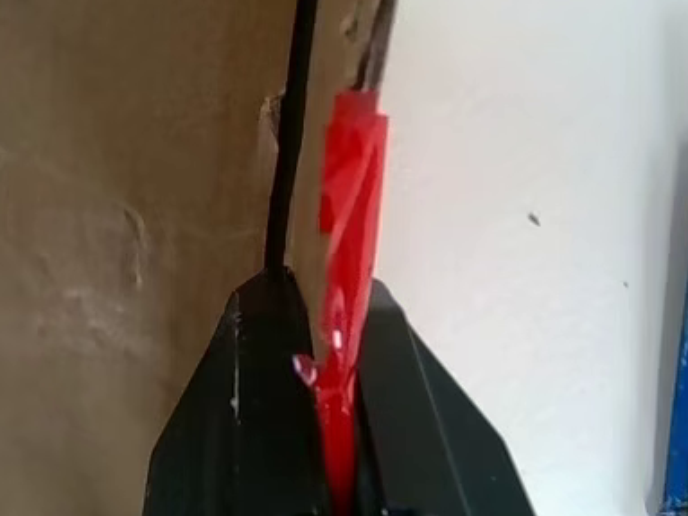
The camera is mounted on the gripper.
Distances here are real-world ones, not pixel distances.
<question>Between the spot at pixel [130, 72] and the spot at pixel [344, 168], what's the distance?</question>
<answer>Best guess: 4.5 centimetres.</answer>
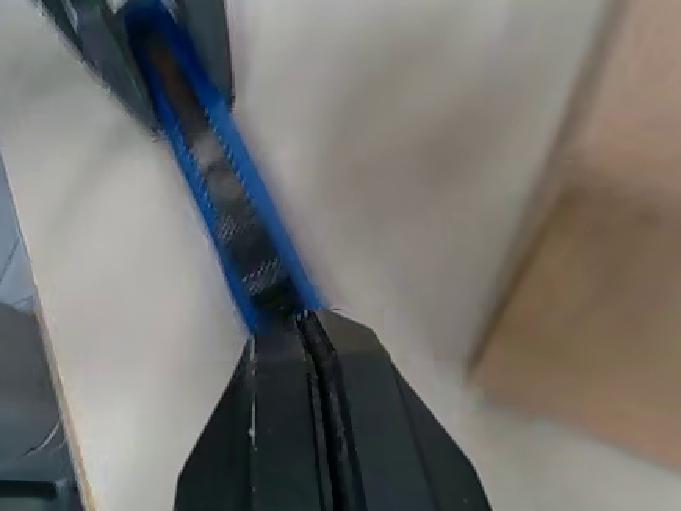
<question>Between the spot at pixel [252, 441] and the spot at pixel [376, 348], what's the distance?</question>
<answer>Best guess: 2.1 centimetres.</answer>
